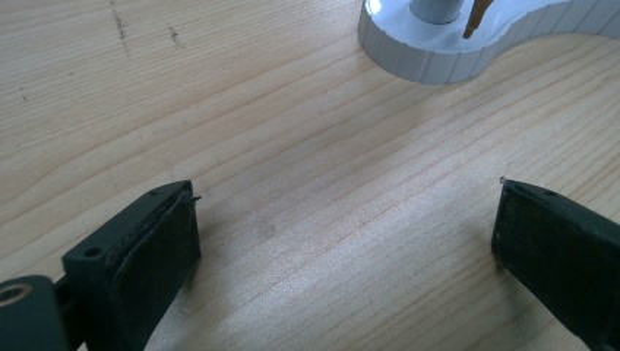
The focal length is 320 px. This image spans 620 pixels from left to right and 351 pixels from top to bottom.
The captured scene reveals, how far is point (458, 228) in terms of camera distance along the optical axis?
0.098m

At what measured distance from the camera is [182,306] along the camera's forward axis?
0.289ft

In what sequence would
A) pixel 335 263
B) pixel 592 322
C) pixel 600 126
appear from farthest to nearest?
pixel 600 126 > pixel 335 263 > pixel 592 322

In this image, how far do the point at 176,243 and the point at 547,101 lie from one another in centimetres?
13.7

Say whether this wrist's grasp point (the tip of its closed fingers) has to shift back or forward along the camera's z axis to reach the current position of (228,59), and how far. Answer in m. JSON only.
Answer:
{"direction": "forward", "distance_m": 0.018}

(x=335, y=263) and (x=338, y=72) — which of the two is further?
(x=338, y=72)

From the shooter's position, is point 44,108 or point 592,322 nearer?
point 592,322

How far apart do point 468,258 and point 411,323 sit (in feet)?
0.086

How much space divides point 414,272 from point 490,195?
37 mm

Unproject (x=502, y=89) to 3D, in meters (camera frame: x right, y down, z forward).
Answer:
(0.075, -0.033, 0.123)

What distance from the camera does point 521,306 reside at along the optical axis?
3.45 inches

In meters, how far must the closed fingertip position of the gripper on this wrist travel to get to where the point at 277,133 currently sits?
0.031

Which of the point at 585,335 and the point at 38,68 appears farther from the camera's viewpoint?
the point at 38,68

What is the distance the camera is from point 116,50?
0.134 m

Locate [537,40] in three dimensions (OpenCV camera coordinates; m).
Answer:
(0.097, -0.058, 0.135)

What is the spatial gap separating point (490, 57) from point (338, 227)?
90 mm

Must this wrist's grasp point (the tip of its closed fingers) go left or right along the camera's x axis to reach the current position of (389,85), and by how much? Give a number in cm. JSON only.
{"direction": "right", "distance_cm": 2.2}

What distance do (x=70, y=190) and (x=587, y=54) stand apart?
0.204 meters

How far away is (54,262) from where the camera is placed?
9.4cm

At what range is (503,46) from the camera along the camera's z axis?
127 millimetres

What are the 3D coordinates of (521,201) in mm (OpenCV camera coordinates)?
(50, 6, 75)

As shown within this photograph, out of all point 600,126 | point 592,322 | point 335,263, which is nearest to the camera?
point 592,322

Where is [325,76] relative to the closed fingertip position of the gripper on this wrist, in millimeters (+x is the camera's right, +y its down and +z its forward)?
(-4, -47, 13)

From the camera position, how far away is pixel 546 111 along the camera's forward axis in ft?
0.386

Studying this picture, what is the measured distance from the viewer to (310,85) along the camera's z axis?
125 millimetres

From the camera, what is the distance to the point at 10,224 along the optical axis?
0.325ft
